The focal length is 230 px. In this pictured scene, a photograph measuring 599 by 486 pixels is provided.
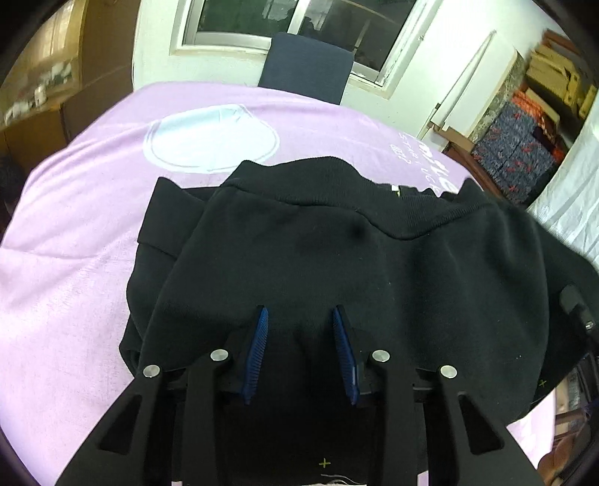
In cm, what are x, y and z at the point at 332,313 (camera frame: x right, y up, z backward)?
(1.8, -3.2, -11.9)

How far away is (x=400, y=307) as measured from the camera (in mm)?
126

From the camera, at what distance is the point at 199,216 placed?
14.2 cm

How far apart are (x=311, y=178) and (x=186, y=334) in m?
0.129

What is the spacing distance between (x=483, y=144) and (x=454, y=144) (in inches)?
8.12

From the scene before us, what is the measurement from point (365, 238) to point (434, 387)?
10.3 centimetres

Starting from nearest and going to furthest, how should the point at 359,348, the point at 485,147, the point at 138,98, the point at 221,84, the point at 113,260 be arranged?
the point at 359,348, the point at 113,260, the point at 138,98, the point at 221,84, the point at 485,147

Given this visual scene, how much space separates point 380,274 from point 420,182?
11.52 inches

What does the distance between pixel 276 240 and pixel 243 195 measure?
4.1 cm

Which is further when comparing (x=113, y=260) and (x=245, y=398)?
(x=113, y=260)

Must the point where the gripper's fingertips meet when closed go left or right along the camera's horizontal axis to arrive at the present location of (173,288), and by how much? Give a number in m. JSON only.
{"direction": "left", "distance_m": 0.067}

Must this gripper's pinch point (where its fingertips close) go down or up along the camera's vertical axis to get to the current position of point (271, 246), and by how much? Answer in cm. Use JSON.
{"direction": "up", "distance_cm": 3.9}

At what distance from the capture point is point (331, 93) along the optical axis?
87.5cm

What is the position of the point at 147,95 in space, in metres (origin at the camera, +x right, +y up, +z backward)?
(-0.281, 0.292, -0.280)

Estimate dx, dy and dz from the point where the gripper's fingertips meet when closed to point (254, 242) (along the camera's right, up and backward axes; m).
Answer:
(-0.028, 0.042, -0.008)

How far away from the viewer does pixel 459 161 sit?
102.6cm

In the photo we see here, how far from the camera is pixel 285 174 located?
6.37 inches

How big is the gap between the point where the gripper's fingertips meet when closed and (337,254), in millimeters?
44

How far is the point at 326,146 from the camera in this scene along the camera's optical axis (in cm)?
30.3

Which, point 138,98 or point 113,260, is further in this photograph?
point 138,98

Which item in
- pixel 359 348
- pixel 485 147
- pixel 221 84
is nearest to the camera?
pixel 359 348

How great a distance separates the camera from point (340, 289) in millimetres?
130

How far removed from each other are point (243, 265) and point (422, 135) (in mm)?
1415

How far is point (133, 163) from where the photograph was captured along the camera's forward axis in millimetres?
188

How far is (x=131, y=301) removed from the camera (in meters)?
0.107

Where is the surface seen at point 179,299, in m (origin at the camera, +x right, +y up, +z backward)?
(-0.062, -0.023, -0.107)
